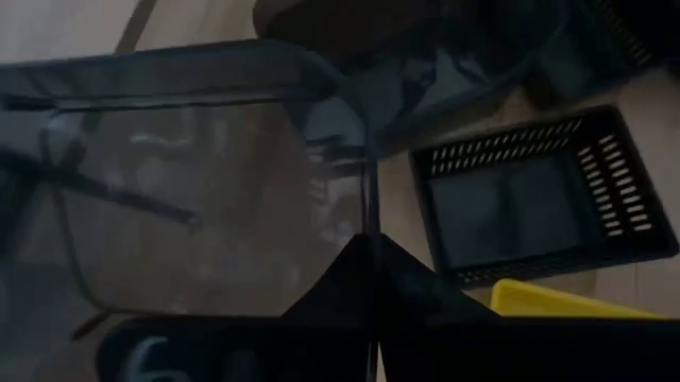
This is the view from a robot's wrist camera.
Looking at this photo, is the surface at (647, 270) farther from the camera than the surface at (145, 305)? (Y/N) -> Y
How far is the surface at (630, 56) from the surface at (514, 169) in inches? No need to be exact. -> Close to 6 inches.
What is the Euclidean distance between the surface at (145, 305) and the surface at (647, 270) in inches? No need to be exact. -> Approximately 14 inches.
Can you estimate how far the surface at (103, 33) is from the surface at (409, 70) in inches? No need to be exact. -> roughly 10 inches
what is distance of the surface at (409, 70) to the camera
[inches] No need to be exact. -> 13 inches, roughly.
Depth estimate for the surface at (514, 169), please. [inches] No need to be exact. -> Maybe 12 inches.
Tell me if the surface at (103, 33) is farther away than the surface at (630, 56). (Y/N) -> N
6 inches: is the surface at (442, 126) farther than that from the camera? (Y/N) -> Y
